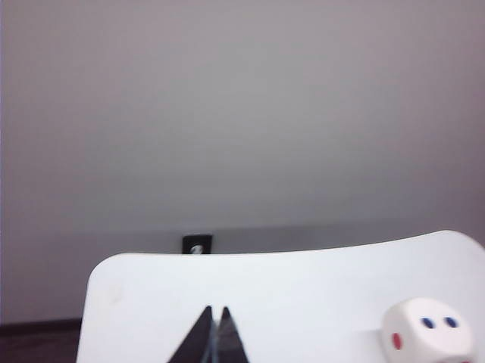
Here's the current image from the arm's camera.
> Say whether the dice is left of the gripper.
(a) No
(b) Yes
(a)
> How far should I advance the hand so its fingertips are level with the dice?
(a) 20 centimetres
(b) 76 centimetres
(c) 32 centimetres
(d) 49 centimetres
(a)
